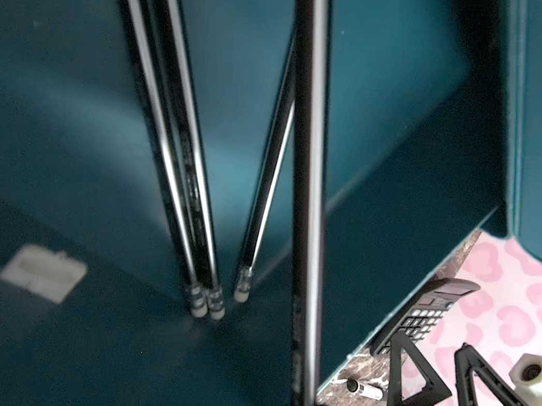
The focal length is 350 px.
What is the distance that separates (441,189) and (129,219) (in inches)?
4.82

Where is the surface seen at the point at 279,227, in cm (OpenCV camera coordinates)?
(0.4, 1.1, 16.0)

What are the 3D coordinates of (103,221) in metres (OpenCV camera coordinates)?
(-0.057, 0.006, 0.125)

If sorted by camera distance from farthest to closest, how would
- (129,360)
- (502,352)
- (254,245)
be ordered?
(502,352) > (254,245) > (129,360)

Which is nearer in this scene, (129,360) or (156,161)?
(129,360)

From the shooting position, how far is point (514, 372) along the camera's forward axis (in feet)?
0.94

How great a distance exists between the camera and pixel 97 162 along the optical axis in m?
0.12

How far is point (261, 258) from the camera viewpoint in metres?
0.16

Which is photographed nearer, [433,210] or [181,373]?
[181,373]

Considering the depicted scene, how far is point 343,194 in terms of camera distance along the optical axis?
165 mm

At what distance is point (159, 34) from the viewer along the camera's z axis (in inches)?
4.18

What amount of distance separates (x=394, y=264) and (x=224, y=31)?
0.326 ft

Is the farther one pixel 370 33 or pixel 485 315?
pixel 485 315

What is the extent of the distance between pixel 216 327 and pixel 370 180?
0.10 m

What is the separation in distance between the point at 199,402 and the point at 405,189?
11.3 centimetres

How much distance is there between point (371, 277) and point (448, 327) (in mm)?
564

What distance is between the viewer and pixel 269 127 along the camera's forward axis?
0.451ft

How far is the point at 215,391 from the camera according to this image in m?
0.12

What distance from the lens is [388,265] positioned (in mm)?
136

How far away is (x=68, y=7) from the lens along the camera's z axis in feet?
0.32

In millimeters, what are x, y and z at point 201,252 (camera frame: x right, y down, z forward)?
(-27, 19, 143)

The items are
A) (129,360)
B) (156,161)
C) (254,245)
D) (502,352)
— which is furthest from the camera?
(502,352)

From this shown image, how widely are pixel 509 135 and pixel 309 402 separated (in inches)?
3.35
